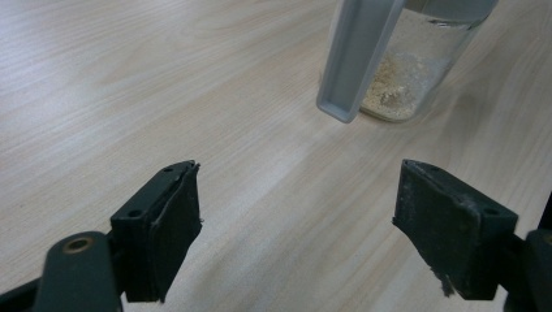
Q: The surface at (x=428, y=16) to the surface at (x=423, y=59), how far? Report lengths in cm. Digits only.
A: 2.3
Q: How far are the surface at (x=372, y=63) and the surface at (x=543, y=155) from each other? Report lengths in cm. Digits only.
A: 13.9
Q: Compare the depth of the surface at (x=423, y=59) and the surface at (x=372, y=63). Which is farther?
A: surface at (x=423, y=59)
Q: The surface at (x=543, y=155) vs the surface at (x=428, y=16): is the first one nearer the camera? Return a boolean.
A: false
Q: How much more remote from the camera is the surface at (x=296, y=155) than the surface at (x=349, y=293)? Report lengths in cm. Digits only.
A: 4.2
